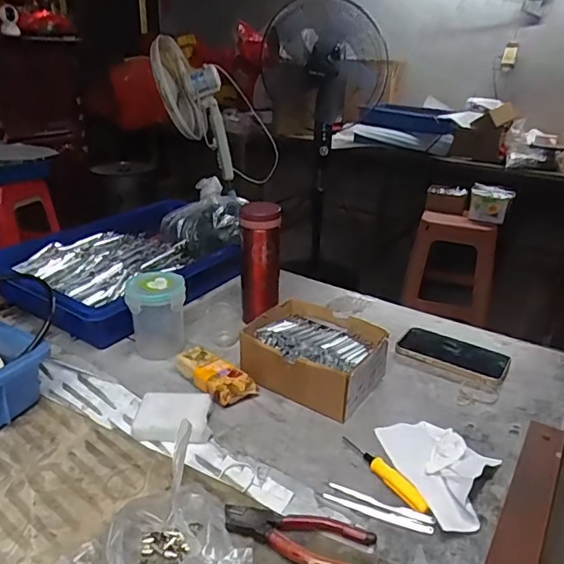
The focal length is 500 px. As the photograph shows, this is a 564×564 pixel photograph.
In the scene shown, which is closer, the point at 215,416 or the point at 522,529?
the point at 522,529

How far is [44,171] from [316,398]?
1.704 meters

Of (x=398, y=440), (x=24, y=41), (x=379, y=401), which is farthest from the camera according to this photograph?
(x=24, y=41)

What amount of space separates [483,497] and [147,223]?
0.710 metres

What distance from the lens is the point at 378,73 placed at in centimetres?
187.1

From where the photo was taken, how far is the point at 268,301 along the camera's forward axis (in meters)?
0.756

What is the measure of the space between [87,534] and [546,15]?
1.574 meters

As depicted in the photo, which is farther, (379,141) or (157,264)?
(379,141)

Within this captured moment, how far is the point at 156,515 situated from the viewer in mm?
429

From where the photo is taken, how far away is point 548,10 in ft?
4.357

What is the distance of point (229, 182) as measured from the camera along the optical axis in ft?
7.275

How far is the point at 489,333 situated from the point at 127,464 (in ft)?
1.728

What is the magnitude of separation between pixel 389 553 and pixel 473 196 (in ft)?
4.724

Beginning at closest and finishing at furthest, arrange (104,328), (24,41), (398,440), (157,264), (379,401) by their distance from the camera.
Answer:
(398,440) → (379,401) → (104,328) → (157,264) → (24,41)

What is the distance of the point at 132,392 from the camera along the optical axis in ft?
2.014

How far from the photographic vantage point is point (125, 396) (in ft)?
1.991

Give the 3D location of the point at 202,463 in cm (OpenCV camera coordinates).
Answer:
(-8.3, 19.1, 52.3)

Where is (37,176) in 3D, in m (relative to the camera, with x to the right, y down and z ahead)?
(-0.925, -0.399, 1.886)

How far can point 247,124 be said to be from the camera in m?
2.194

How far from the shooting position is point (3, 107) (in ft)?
6.471

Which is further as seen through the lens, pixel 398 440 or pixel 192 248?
pixel 192 248

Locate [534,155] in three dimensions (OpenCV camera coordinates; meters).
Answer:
(0.816, -0.408, 1.609)

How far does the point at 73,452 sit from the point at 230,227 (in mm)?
444
